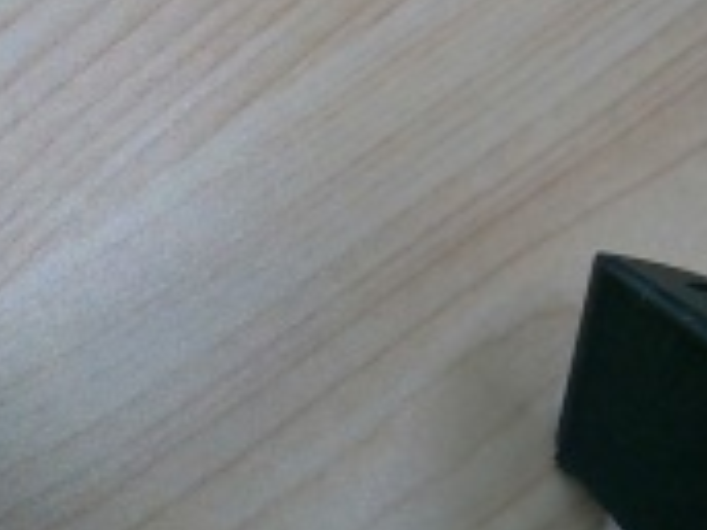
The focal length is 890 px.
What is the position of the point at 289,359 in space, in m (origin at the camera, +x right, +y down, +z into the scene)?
(-0.008, 0.011, 0.108)

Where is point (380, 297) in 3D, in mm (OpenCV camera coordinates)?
(3, 4, 115)

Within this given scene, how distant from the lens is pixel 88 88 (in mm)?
119

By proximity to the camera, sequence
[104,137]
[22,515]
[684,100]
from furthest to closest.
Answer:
[684,100], [104,137], [22,515]

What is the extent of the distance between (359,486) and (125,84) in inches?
2.45

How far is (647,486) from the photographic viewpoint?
0.087 metres

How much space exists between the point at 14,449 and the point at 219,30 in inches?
2.60

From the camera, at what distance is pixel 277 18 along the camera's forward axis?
131 mm

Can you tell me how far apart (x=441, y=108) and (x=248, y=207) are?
3.1 cm

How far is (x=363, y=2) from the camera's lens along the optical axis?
0.135 meters

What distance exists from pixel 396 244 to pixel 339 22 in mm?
36

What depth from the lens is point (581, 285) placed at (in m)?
0.122

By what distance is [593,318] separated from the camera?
0.302 ft

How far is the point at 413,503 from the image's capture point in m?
0.104

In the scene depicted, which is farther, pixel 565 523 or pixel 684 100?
pixel 684 100

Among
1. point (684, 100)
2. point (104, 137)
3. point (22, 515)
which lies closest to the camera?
point (22, 515)

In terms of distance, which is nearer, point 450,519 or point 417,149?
point 450,519

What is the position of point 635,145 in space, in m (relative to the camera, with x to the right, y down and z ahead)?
(0.037, -0.016, 0.133)

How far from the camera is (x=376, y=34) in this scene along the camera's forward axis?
13.3 cm

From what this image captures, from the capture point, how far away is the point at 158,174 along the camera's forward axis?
116 mm

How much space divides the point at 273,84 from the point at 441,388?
48 mm

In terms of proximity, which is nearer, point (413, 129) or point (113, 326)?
point (113, 326)

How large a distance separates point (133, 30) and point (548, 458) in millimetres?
79
